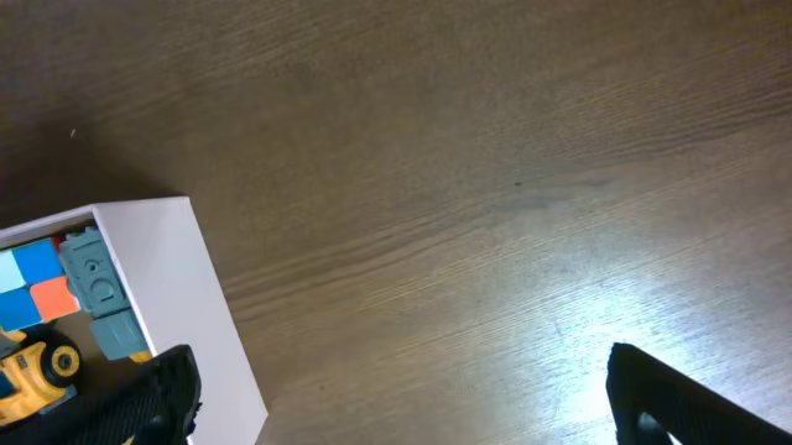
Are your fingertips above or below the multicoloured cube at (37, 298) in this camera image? below
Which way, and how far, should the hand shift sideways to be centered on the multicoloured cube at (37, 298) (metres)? left by 0.226 m
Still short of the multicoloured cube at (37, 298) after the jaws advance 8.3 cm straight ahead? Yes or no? yes
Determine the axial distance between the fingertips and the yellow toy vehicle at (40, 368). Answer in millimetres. approximately 132 mm
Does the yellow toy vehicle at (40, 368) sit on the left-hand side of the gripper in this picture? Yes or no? yes
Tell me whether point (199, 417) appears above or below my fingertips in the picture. below
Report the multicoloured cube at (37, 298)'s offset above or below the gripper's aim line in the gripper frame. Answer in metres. down by 0.079 m
